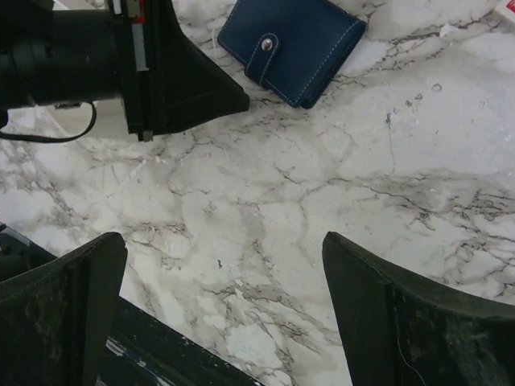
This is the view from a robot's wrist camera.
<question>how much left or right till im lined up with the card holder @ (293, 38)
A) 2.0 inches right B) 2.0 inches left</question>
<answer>A</answer>
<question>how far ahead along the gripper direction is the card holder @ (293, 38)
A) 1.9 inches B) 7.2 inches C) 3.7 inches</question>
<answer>B</answer>
